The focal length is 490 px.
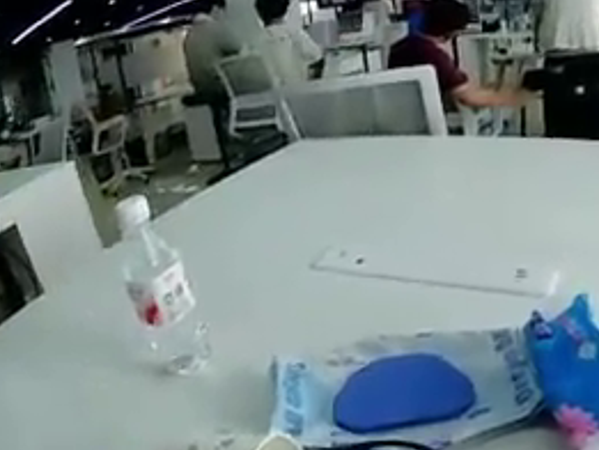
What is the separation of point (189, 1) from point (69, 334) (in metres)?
6.262

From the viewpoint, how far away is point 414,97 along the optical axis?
1160 mm

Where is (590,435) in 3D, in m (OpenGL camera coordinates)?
(0.181, -0.135, -0.250)

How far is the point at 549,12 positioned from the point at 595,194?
2.594 m

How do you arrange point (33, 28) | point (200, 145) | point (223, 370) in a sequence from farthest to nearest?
point (33, 28) → point (200, 145) → point (223, 370)

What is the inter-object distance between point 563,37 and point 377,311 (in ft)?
9.451

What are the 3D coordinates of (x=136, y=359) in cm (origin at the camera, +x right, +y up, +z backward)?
(-19.5, -14.9, -53.1)

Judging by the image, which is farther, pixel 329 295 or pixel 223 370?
pixel 329 295

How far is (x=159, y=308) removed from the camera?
440mm

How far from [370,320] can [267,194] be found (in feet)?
1.698

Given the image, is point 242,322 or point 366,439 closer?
point 366,439

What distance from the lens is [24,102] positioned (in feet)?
17.926

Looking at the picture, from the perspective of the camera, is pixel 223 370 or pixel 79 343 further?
pixel 79 343

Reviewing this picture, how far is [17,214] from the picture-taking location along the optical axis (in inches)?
75.67

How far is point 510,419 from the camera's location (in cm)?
31.6

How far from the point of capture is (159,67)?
18.287ft

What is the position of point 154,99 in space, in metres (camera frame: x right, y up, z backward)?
(-1.645, 1.374, -5.144)

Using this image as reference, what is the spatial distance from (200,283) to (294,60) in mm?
2868

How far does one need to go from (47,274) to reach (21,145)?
3395mm

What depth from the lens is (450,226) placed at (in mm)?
662

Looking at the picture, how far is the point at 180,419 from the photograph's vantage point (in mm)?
424

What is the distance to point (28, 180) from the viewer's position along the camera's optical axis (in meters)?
2.078

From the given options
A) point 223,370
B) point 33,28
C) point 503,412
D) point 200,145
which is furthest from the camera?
point 33,28
